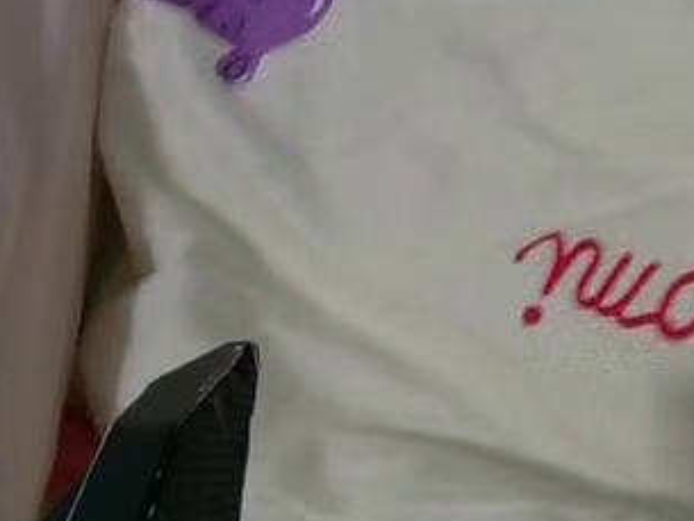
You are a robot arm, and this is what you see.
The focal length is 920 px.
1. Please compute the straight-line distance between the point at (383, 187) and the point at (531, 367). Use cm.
10.3cm
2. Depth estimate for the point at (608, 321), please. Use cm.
27.0cm
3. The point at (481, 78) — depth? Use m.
0.344m
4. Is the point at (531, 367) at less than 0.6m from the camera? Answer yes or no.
Yes
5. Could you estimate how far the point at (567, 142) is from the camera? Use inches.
12.1in
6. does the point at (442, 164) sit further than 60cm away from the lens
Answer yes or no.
No
